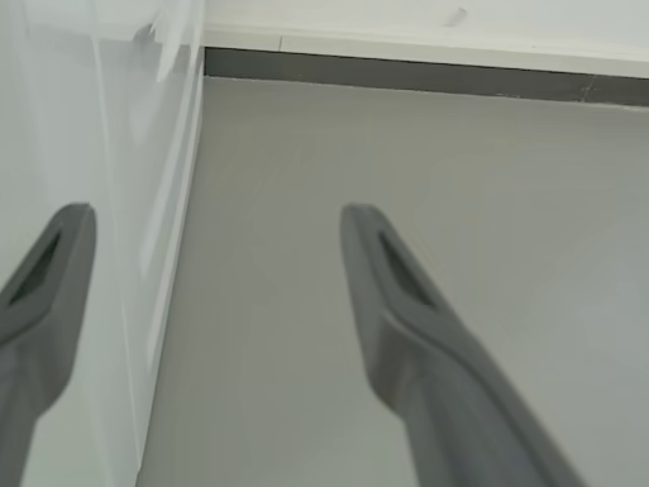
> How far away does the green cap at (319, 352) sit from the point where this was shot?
I don't see the green cap anywhere in the frame.
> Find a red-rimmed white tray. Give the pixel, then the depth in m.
I can't spot any red-rimmed white tray.
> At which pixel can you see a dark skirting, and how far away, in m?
(463, 72), 0.838 metres
